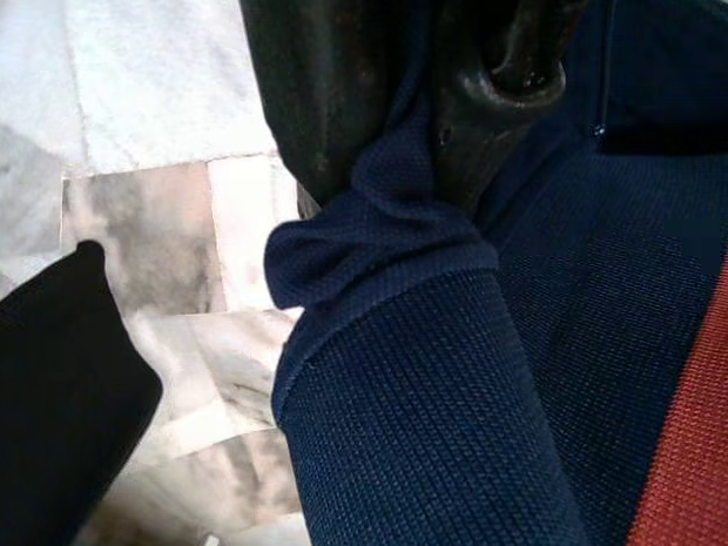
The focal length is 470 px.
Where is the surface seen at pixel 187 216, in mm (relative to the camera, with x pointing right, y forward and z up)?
(-321, 851, 102)

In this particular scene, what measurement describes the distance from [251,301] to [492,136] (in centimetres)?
88.7

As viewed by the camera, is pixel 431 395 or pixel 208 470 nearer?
pixel 431 395

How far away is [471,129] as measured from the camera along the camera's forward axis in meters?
0.060

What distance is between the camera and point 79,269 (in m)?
0.779

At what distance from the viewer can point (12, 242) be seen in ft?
3.043

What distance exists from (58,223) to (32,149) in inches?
5.50

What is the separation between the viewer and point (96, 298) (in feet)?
2.656

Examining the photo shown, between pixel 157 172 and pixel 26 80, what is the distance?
0.250m

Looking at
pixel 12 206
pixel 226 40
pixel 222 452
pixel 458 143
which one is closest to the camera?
pixel 458 143

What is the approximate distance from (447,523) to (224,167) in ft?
2.656

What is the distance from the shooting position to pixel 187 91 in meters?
0.754

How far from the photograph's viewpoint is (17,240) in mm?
923

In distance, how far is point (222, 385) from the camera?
3.356 ft

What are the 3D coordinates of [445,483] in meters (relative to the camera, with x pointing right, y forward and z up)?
(0.011, 0.064, -0.029)

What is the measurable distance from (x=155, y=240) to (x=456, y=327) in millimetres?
911

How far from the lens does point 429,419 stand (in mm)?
66

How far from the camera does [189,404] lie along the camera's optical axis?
3.485 feet

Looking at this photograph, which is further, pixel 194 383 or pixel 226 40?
pixel 194 383

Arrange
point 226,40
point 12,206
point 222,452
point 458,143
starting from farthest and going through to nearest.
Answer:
point 222,452 → point 12,206 → point 226,40 → point 458,143

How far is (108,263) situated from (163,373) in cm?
27.3

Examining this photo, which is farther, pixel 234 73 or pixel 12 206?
pixel 12 206

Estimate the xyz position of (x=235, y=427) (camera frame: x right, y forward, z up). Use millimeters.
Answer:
(-299, 1078, -361)
